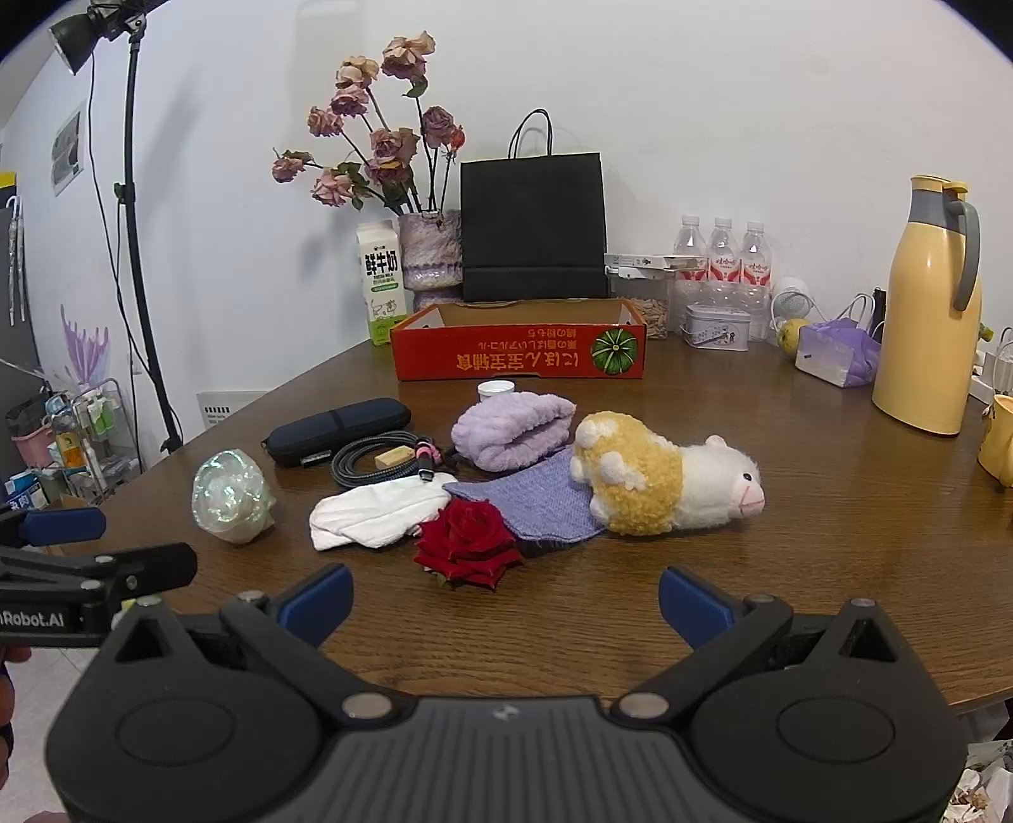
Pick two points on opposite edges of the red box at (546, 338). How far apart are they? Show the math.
Actual size: about 32.2 cm
Opposite edges: (391, 340), (645, 338)
Apparent size = sqrt((645 - 391)^2 + (340 - 338)^2) = 254 px
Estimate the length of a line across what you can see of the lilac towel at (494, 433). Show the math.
Actual size: about 10.2 cm
Opposite edges: (453, 441), (571, 421)
Apparent size = sqrt((571 - 453)^2 + (441 - 421)^2) = 120 px
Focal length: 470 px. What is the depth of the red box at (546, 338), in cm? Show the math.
Depth = focal length * actual size / apparent size = 470 * 32.2 / 254 = 59.6 cm
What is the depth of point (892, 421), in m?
0.428
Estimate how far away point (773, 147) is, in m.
0.622
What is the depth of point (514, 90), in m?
0.700
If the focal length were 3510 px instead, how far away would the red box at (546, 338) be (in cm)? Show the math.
Depth = focal length * actual size / apparent size = 3510 * 32.2 / 254 = 445.0 cm
